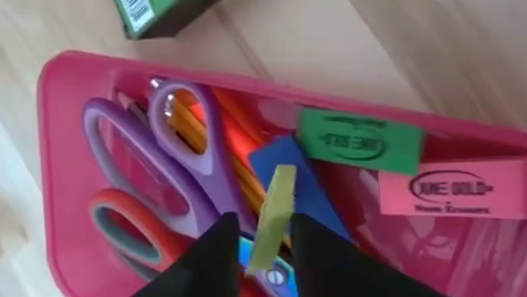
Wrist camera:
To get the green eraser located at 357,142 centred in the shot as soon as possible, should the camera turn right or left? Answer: Right.
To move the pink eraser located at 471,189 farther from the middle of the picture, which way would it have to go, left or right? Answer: Right.
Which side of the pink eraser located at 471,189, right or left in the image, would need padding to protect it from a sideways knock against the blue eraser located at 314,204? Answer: Left.
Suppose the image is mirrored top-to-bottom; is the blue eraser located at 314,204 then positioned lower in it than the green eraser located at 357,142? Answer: No.
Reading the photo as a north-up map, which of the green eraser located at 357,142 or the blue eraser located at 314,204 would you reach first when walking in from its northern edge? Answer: The green eraser.
